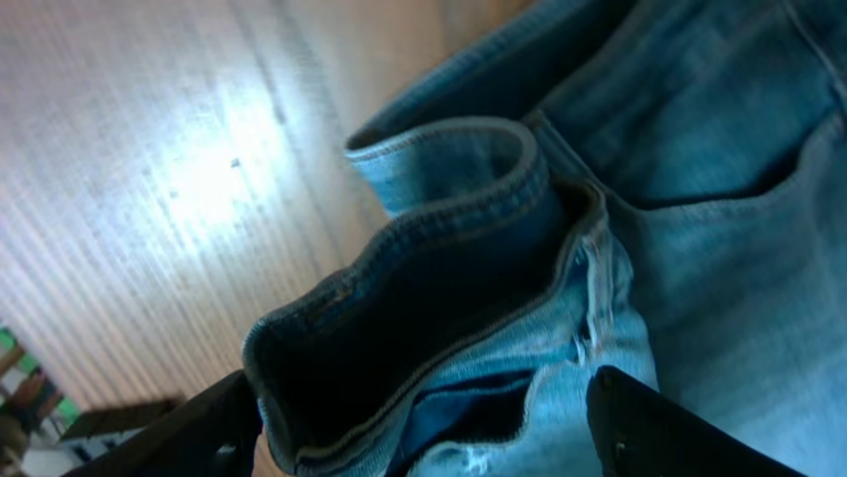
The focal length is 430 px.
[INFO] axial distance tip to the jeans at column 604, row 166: 4.4 in
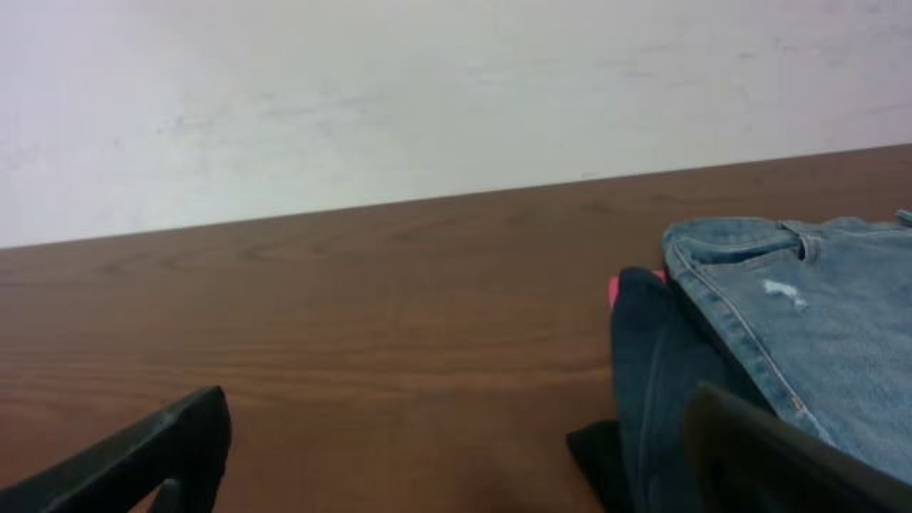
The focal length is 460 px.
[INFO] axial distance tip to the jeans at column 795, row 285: 7.2 in
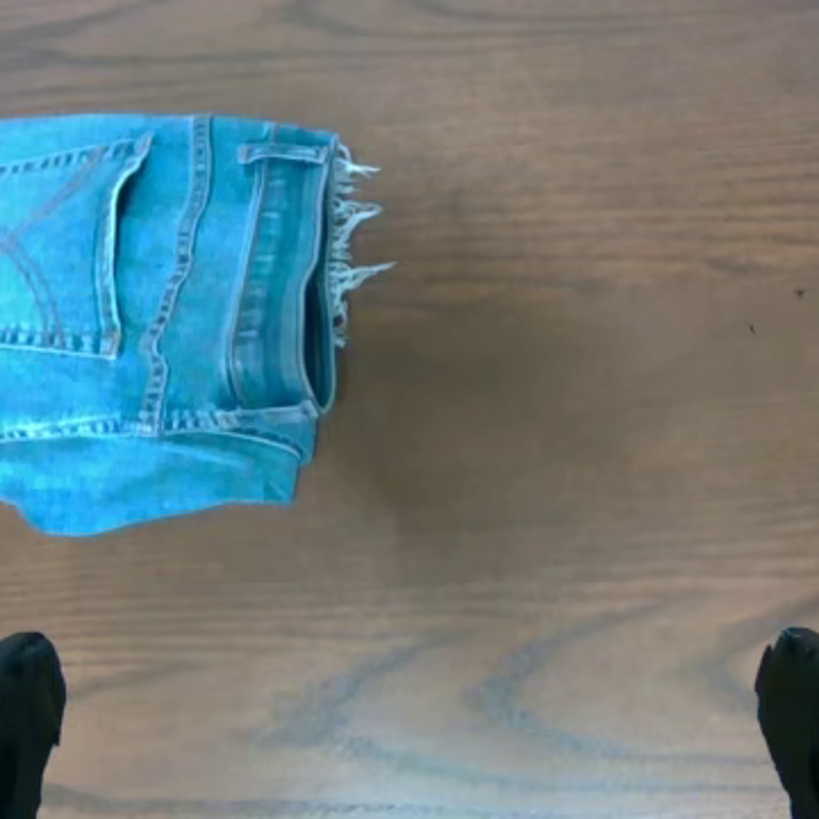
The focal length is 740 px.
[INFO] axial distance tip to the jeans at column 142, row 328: 11.8 in
